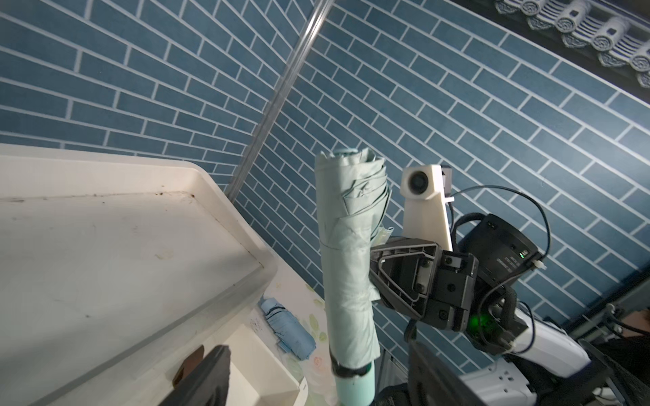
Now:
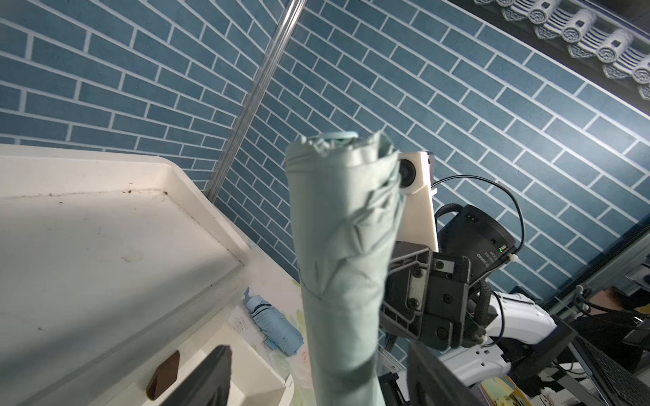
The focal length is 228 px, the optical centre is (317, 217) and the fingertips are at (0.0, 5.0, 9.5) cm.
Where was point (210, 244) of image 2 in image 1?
[233, 245]
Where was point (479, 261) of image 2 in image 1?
[500, 265]
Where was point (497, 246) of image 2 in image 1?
[518, 252]
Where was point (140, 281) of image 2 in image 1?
[170, 277]
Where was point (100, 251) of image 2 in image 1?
[136, 248]
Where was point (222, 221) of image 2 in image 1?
[243, 224]
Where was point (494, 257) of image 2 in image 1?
[515, 262]
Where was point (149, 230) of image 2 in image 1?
[179, 230]
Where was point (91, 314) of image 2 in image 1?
[129, 305]
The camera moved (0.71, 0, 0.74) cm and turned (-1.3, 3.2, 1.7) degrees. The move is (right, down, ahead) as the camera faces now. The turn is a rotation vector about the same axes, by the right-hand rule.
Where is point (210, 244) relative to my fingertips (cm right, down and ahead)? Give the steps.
In image 1: (233, 245)
Lens distortion: small
Without the rotation = (233, 245) rotated by (1.3, -3.2, -1.7) degrees = (219, 243)
Disparity in x = 219 − 210 = 9 px, too small to triangulate
Depth ≈ 28.0 cm
Right of the camera ≈ -13.1 cm
Down from the camera ≈ 3.1 cm
Offset = (right, down, depth) − fingertips = (-13.1, 3.1, 28.0) − (0.0, 5.0, 9.5) = (-13.1, -1.9, 18.5) cm
Between the fingers? no
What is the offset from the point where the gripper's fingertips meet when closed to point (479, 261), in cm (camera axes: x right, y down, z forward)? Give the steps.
In image 1: (500, 265)
Lens distortion: small
Without the rotation = (500, 265) rotated by (1.3, -3.2, -1.7) degrees = (480, 253)
Disparity in y = 253 − 261 = -8 px, too small to triangulate
Depth ≈ 22.5 cm
Right of the camera ≈ 16.1 cm
Down from the camera ≈ 4.0 cm
Offset = (right, down, depth) − fingertips = (16.1, 4.0, 22.5) − (0.0, 5.0, 9.5) = (16.1, -1.0, 13.0) cm
Between the fingers? no
